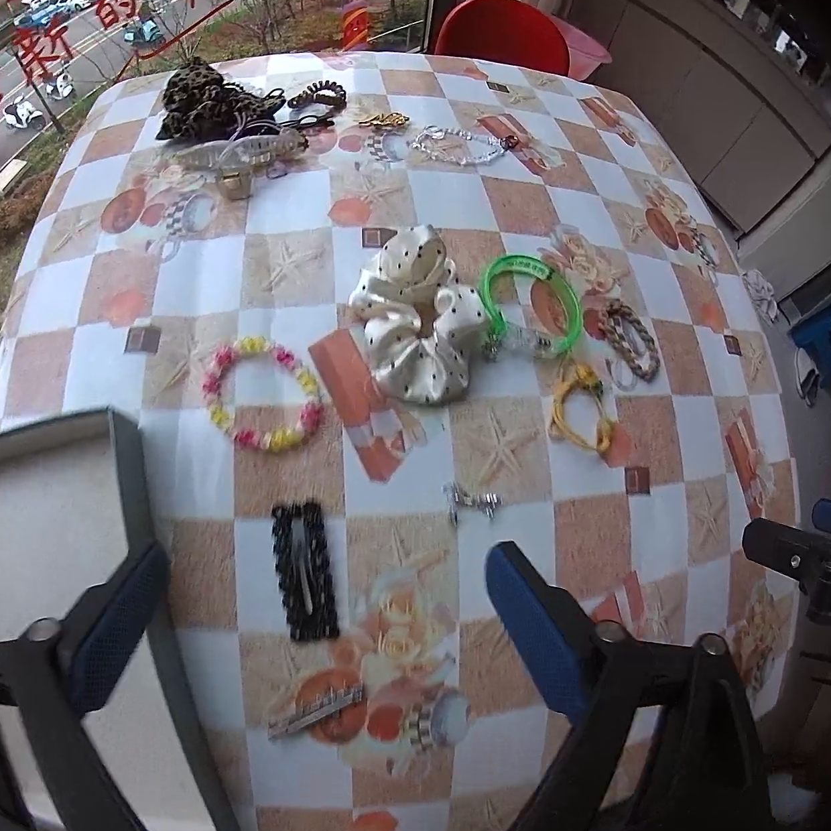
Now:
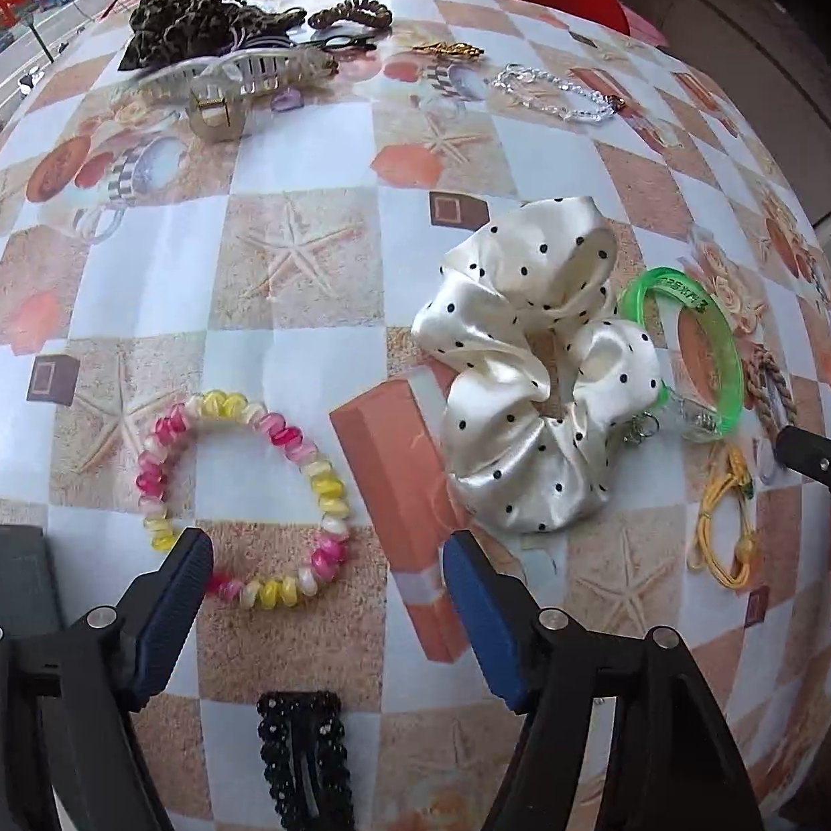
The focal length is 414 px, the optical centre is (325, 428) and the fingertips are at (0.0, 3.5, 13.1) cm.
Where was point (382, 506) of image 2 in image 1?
[337, 391]
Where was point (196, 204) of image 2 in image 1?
[225, 240]
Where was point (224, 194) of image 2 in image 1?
[242, 234]
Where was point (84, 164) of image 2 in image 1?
[144, 209]
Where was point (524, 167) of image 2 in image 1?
[424, 204]
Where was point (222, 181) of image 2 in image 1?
[240, 226]
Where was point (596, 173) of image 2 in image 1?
[479, 199]
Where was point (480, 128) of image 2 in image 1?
[398, 181]
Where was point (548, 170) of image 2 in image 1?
[441, 203]
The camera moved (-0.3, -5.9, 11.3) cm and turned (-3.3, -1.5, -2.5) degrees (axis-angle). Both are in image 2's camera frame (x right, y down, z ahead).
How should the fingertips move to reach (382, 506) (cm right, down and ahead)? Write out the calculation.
In image 1: (337, 391)
Lens distortion: small
Corrected for the turn = (337, 391) rotated by (3.3, 1.5, 2.5) degrees = (350, 368)
Shift in y = 368 − 506 = -138 px
Pixels from centre = 368 − 428 = -60 px
Depth = (focal length × move down − pixels from centre × move ahead) / shift = (414 × (-5.9) − (-60) × 11.3) / (-138) = (-2442.6 − (-678)) / (-138) = -1764.6 / (-138) = 12.8 cm
Right of the camera = (x − centre x) × depth / focal length = (382 − 325) × 12.8 / 414 = 1.8 cm
Down from the camera = (y − centre y) × depth / focal length = (506 − 428) × 12.8 / 414 = 2.4 cm
Offset = (right, down, depth) − fingertips = (1.8, 2.4, 12.8) − (0.0, 3.5, 13.1) = (1.8, -1.1, -0.3) cm
Would closing now pinch that exact spot? maybe
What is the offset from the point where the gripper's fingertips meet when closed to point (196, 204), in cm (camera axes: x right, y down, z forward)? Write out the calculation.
In image 1: (225, 240)
Lens distortion: too large to triangulate
Depth by eye ≈ 15.2 cm
Right of the camera ≈ -5.6 cm
Down from the camera ≈ -9.6 cm
Offset = (right, down, depth) − fingertips = (-5.6, -9.6, 15.2) − (0.0, 3.5, 13.1) = (-5.6, -13.1, 2.1) cm
Would closing now pinch that exact spot? no
